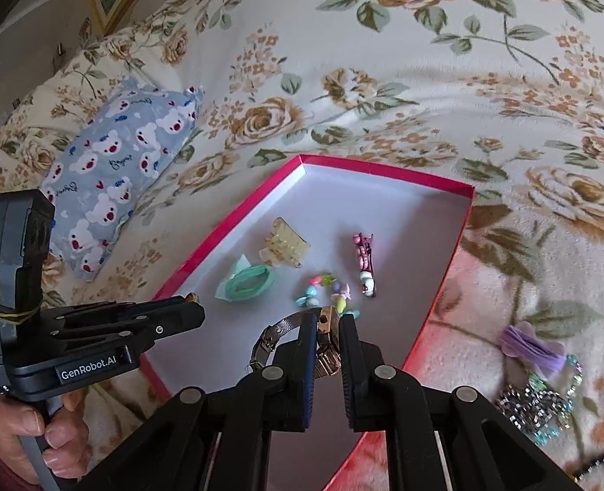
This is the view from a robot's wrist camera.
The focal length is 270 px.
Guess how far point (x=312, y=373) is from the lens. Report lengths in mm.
78 mm.
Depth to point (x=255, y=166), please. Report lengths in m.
That's 0.446 m.
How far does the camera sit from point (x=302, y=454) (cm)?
The depth is 12.9 cm.
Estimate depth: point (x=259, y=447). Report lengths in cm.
It's about 4.7 cm away.
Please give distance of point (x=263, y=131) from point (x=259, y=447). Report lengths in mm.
Best guess: 527 mm.
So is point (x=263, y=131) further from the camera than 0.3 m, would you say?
Yep.
